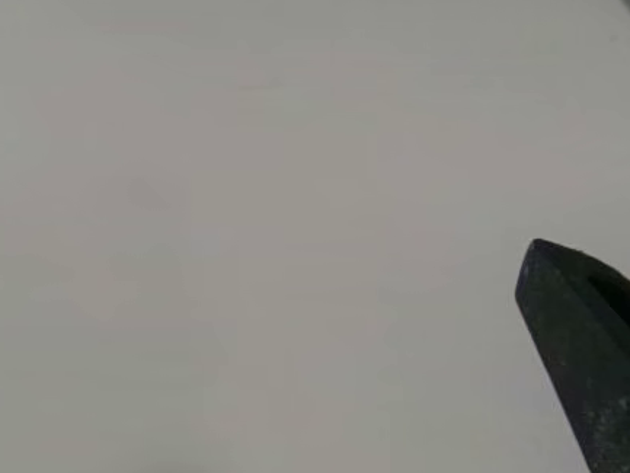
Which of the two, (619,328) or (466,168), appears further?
(466,168)

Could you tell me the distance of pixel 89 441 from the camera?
0.666ft

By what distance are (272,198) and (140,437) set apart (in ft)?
0.299

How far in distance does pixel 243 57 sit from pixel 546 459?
17.2cm

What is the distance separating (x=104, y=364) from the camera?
220 mm

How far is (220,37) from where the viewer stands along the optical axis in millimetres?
336

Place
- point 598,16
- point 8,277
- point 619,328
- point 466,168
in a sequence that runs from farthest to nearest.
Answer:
point 598,16, point 466,168, point 8,277, point 619,328

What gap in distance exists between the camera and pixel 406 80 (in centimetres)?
32.5

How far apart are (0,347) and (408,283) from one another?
10.6 cm

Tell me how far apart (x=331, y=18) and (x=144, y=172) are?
0.110 meters

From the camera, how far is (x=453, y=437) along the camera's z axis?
21.9cm

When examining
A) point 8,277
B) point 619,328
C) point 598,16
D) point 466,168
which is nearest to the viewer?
point 619,328

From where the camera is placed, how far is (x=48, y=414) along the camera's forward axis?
0.207 m

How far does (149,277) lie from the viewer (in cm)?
24.4

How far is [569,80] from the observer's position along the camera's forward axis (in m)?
0.333

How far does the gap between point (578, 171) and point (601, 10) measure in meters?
0.098

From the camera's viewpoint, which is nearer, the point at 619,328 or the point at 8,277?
the point at 619,328

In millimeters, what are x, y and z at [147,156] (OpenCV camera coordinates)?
(-51, -24, 282)

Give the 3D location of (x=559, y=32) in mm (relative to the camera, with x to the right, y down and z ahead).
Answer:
(81, -70, 355)

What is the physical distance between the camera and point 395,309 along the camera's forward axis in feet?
0.807

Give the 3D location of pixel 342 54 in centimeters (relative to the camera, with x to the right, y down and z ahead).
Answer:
(0.7, -6.2, 33.4)

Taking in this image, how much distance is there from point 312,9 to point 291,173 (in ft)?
0.319
